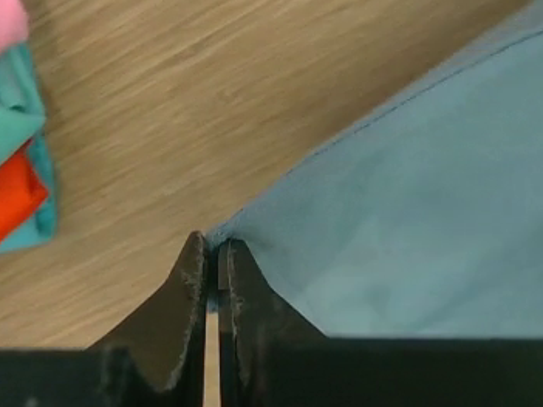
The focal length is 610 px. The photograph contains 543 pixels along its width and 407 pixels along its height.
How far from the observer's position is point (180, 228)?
371 millimetres

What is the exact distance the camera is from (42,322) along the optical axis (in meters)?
0.392

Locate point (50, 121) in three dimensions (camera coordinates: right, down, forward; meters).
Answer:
(-0.143, -0.053, 0.381)

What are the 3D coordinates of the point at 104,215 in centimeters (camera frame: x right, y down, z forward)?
(-10.6, 0.8, 37.9)

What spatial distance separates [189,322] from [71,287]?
31.7 cm

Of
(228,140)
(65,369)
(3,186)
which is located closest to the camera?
(65,369)

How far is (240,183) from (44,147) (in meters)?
0.129

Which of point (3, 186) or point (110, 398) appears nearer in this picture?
point (110, 398)

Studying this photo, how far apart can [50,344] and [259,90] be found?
0.213 meters

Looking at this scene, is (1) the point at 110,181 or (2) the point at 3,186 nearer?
(2) the point at 3,186

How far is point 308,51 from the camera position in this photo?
350mm

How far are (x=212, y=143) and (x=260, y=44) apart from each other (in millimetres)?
65

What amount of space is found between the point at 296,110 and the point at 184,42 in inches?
3.16

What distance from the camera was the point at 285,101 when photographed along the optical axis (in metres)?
0.354

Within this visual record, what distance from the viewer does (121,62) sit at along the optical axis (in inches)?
14.58

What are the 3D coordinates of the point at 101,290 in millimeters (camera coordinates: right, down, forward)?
(-108, 55, 383)

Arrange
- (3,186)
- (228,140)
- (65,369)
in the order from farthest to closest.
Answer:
(228,140)
(3,186)
(65,369)

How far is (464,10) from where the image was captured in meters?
0.334

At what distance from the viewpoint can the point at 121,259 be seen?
379 mm

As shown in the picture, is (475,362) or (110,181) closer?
(475,362)

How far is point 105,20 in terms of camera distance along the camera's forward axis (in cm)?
37.0

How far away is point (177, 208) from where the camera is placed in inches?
14.58

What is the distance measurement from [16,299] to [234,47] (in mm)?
218
